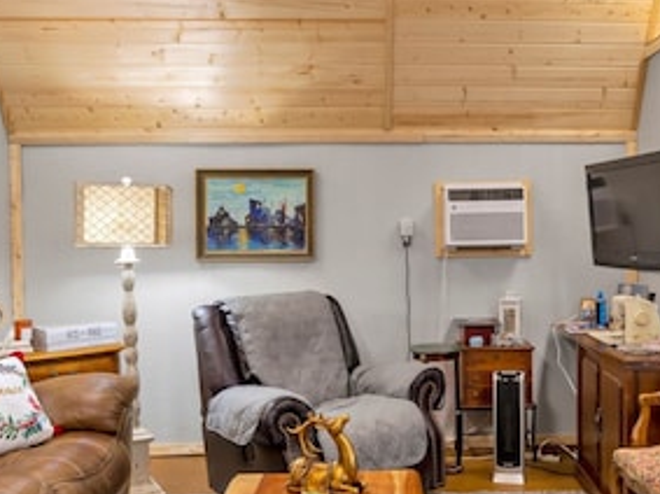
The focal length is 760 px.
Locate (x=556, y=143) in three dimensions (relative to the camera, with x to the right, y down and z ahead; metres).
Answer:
(1.39, -0.63, 4.57)

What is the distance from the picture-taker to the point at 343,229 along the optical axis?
468 centimetres

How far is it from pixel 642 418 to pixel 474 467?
1.53m

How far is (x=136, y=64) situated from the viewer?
4.43 metres

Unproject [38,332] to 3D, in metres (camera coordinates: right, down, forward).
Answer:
(-1.35, 0.41, 3.77)

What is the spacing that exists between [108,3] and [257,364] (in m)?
2.01

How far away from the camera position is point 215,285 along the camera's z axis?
4.73 meters

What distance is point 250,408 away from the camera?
3.33 m

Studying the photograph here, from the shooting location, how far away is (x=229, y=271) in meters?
4.73

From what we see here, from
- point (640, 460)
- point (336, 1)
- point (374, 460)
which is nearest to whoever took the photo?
point (640, 460)

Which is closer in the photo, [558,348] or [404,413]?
[404,413]

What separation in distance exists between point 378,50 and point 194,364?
2.15m

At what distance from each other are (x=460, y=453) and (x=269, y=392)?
4.21 feet

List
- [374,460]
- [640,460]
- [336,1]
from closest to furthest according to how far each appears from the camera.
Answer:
[640,460] → [374,460] → [336,1]

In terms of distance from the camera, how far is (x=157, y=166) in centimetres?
474

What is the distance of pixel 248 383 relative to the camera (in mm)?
3825

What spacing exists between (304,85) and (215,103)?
1.76 feet

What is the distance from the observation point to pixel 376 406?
11.8ft

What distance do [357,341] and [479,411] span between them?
0.86 metres

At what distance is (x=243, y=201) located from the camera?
4687mm

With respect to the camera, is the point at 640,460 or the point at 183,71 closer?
the point at 640,460

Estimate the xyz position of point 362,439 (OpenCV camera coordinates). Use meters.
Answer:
(0.15, 0.86, 3.36)

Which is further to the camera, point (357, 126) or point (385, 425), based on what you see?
point (357, 126)
